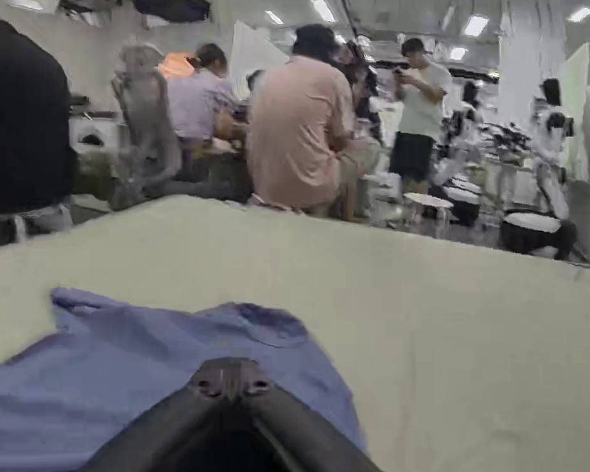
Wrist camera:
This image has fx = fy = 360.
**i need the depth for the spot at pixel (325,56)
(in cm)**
148.6 cm

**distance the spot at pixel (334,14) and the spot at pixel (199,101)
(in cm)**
649.4 cm

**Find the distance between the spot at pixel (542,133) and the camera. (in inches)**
101.8 in

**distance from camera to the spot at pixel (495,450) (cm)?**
31.1 cm

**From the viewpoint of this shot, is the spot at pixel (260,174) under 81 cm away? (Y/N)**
N

